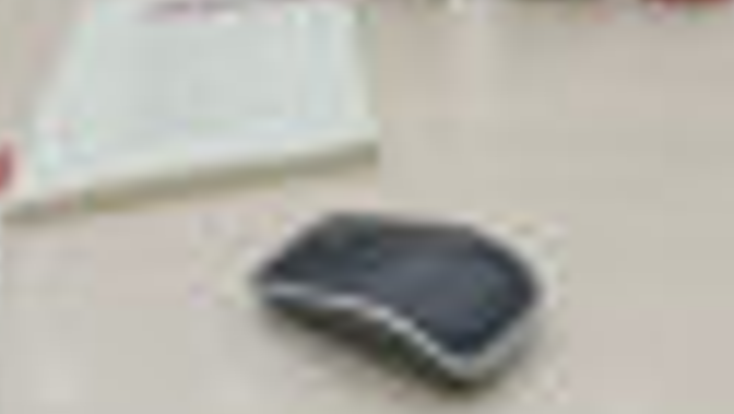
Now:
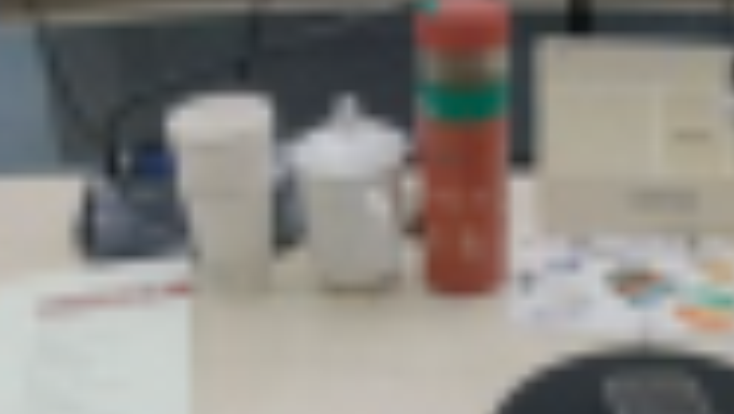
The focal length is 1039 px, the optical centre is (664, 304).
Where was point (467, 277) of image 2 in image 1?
out of view
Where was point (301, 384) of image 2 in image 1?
[503, 81]
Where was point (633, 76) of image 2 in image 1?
out of view
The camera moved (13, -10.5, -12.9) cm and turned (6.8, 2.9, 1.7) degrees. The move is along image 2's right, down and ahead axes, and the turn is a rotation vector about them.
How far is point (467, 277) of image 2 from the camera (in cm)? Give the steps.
Same point in image 1: out of view, so can't triangulate
Estimated depth ~ 76.7 cm
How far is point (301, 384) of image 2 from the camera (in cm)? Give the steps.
Same point in image 1: (503, 81)
Lens distortion: too large to triangulate
Estimated depth ~ 67.1 cm
